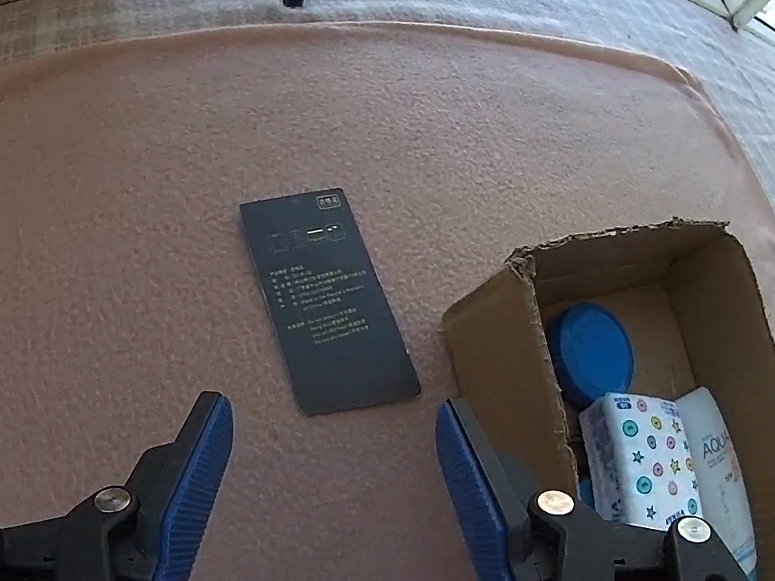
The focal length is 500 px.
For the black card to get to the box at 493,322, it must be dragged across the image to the right.
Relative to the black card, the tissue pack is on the right in the image.
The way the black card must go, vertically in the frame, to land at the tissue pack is down.
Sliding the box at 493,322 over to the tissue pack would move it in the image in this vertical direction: down.
